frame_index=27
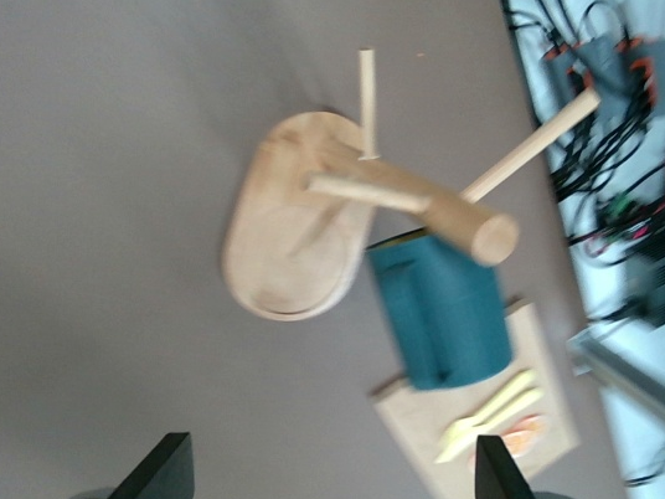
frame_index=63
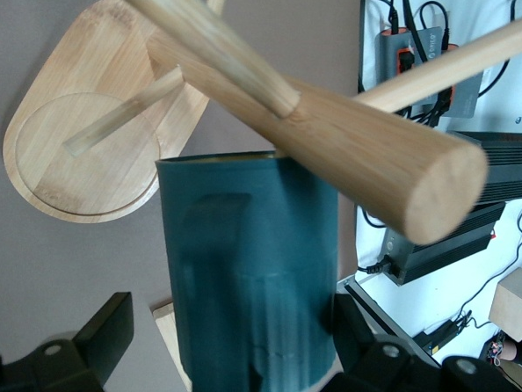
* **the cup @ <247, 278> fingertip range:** 61 millimetres
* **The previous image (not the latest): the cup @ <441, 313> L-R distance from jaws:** right 55 millimetres
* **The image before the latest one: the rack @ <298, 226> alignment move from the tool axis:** left 56 millimetres / up 88 millimetres
